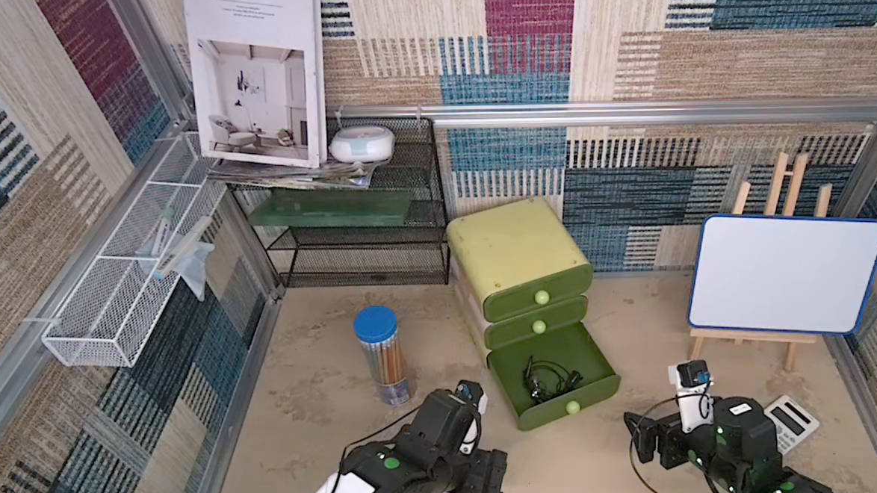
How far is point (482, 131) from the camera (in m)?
1.01
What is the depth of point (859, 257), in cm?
95.6
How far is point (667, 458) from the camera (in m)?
0.77
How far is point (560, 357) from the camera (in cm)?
105.9
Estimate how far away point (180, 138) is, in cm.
90.3
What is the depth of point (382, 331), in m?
0.89
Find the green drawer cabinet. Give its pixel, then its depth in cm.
(524, 281), 91.9 cm
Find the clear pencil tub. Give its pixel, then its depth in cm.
(376, 326), 88.9 cm
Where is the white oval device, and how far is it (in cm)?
(358, 143), 88.8 cm
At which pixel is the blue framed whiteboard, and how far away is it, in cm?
(751, 272), 98.0 cm
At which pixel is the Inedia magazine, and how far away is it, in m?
(253, 113), 0.823 m
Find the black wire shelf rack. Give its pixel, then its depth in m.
(390, 231), 1.175 m
